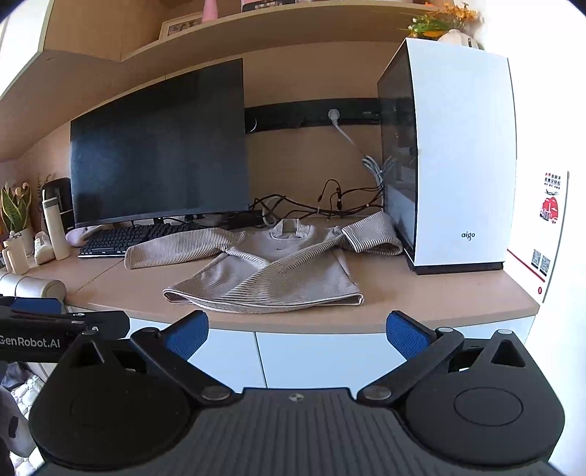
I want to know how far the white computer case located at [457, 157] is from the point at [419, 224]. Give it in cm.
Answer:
13.6 centimetres
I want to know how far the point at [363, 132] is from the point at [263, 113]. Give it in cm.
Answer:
32.0 centimetres
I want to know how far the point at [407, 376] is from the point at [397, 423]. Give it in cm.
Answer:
1.9 centimetres
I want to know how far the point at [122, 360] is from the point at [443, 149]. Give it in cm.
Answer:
47.6 centimetres
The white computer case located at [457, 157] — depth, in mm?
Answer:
381 millimetres
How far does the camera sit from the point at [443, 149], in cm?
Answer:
38.1 centimetres
